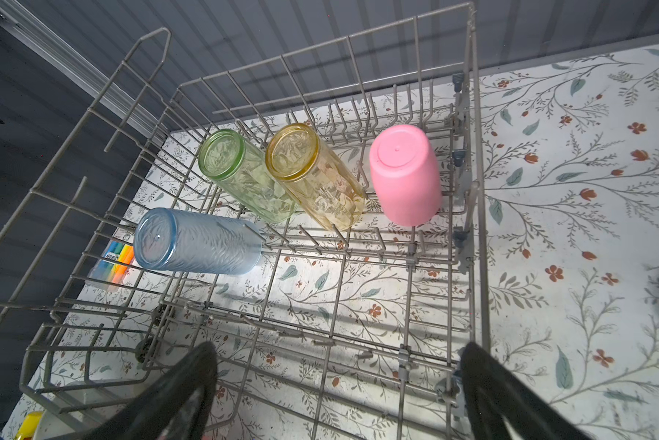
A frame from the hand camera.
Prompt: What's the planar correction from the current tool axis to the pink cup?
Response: 2.5 inches right and 1.0 inches up

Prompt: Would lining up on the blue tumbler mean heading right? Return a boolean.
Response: False

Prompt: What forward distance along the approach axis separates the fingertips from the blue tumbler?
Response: ~6.8 inches

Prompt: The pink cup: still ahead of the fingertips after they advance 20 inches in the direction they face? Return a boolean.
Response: False

